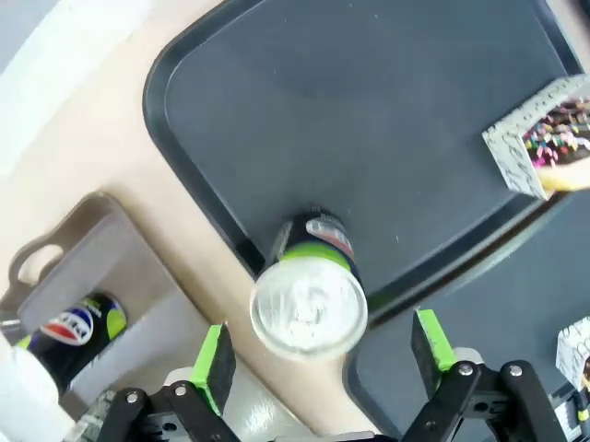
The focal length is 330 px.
What's the straight distance from the can @ (310, 308) over to the spot at (381, 87)?
=> My estimate is 16.8 cm.
Between the spot at (527, 42) and the spot at (475, 264), how far is it?
=> My estimate is 19.9 cm.
Quick one: depth of the can @ (310, 308)?
=> The camera is 14.2 cm from the can @ (310, 308).
What is the direct line distance between the spot at (366, 343) and the spot at (382, 255)?
=> 8.3 cm or so.
Please tell me the depth of the spot at (381, 87) as seen from the camera.
=> 21.9 cm.
